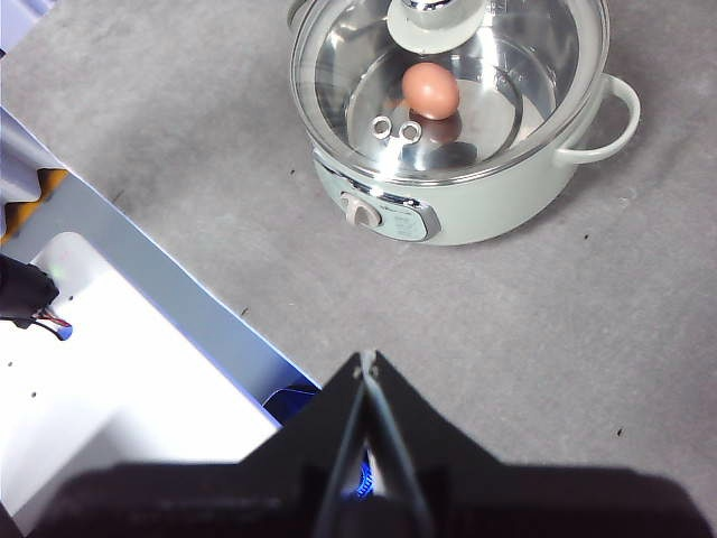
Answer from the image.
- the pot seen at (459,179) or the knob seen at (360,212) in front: The pot
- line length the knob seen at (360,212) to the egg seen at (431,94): 12 centimeters
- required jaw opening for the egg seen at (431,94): 5 centimeters
